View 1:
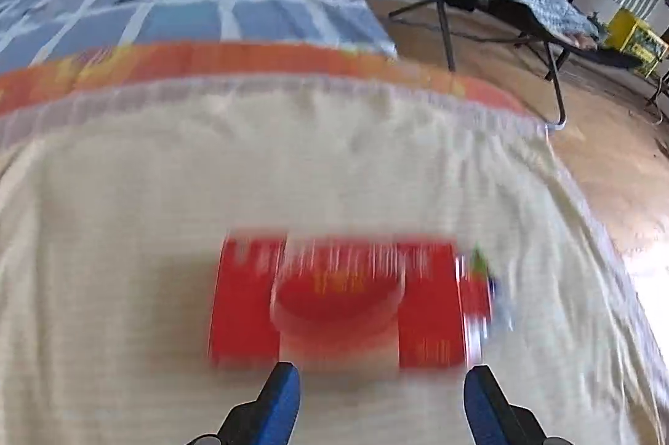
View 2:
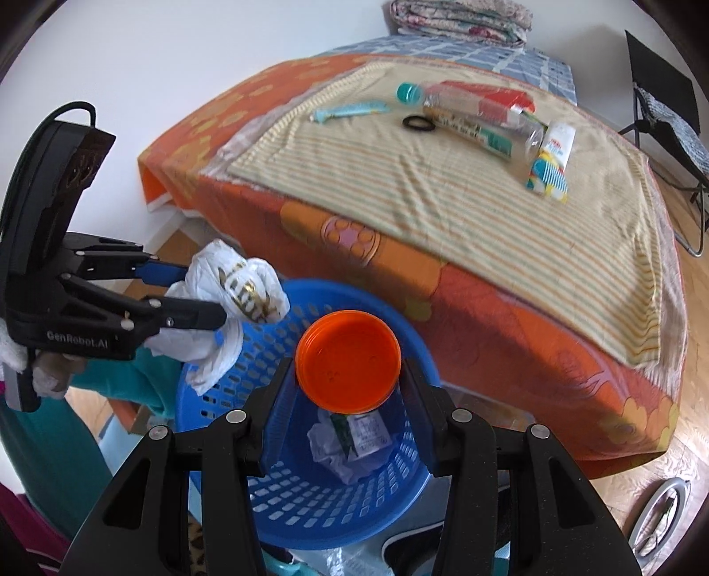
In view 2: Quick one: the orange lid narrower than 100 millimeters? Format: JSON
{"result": true}
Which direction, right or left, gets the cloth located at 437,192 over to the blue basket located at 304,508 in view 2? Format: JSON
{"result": "left"}
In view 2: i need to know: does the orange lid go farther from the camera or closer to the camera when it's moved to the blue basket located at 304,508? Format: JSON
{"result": "farther"}
